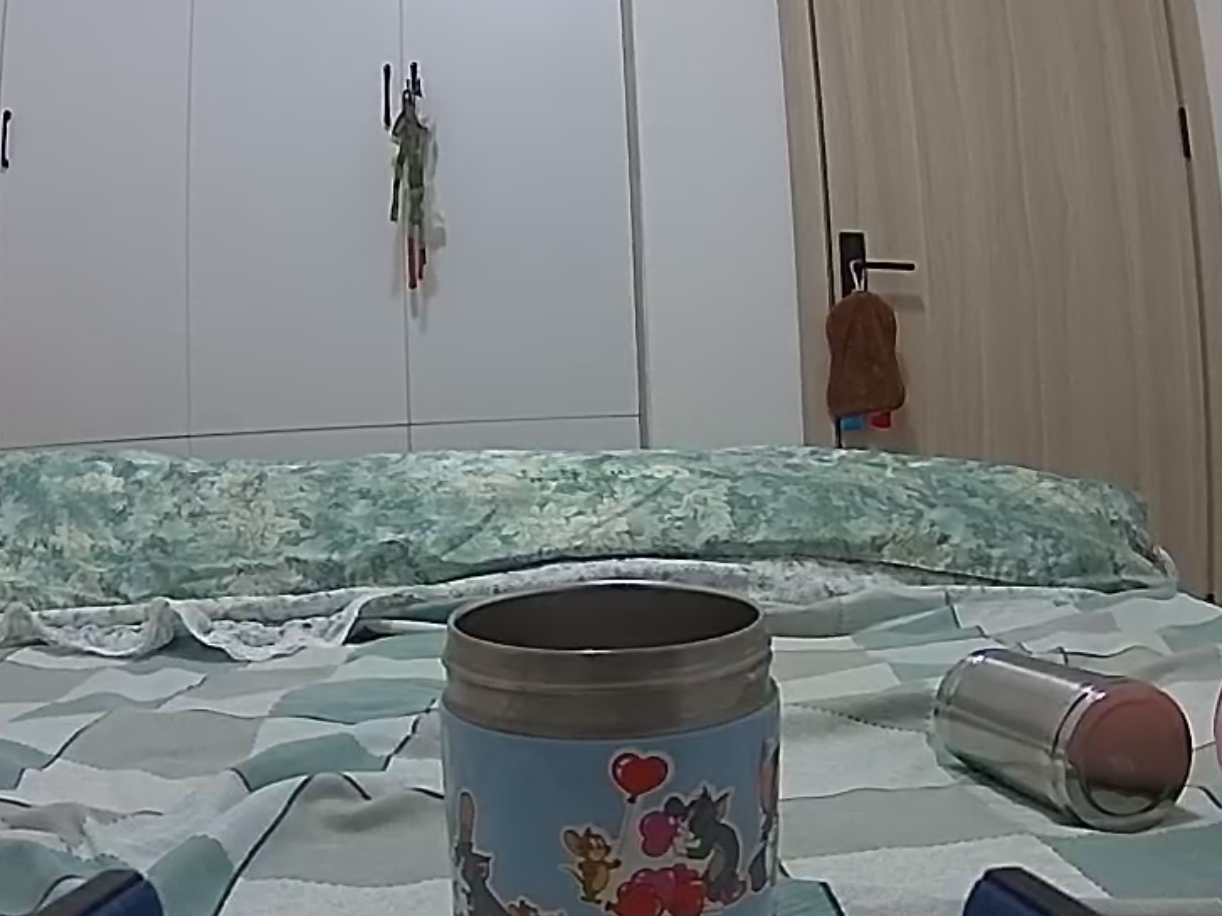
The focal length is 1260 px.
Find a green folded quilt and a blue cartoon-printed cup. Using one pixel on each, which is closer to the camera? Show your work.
Green folded quilt: pixel (321, 518), depth ≈ 118.4 cm
Blue cartoon-printed cup: pixel (616, 846), depth ≈ 26.6 cm
Depths: 26.6 < 118.4
Answer: blue cartoon-printed cup
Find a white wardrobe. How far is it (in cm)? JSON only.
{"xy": [237, 89], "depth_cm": 224.4}
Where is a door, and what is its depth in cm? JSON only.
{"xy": [994, 190], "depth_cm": 226.1}
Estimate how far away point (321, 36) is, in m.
2.237
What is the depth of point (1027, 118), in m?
2.251
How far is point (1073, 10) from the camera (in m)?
2.234
